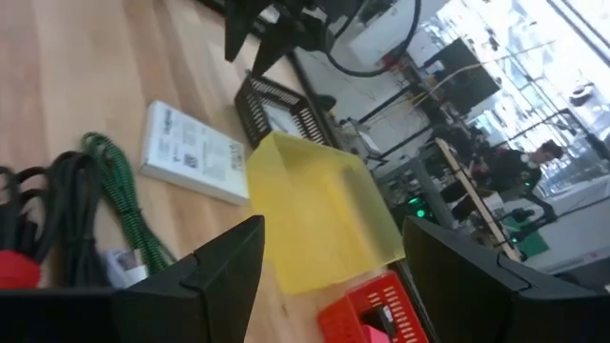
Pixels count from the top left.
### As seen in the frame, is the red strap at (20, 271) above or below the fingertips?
In the frame, the red strap at (20, 271) is below the fingertips.

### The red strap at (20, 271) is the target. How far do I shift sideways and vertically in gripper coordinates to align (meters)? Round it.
The alignment correction needed for the red strap at (20, 271) in the gripper's frame is 0.16 meters to the left and 0.05 meters down.

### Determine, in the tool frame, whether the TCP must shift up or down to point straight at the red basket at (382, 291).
You'd move down.

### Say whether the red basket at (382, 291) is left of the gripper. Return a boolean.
false

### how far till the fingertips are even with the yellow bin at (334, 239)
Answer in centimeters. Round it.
31 centimeters from the fingertips.

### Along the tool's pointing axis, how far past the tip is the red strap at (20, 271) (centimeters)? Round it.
It's 3 centimeters.

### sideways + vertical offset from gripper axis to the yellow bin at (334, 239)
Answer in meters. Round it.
The gripper should go 0.03 meters to the right and 0.21 meters down.

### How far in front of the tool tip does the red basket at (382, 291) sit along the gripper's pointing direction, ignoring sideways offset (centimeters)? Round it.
Approx. 26 centimeters.

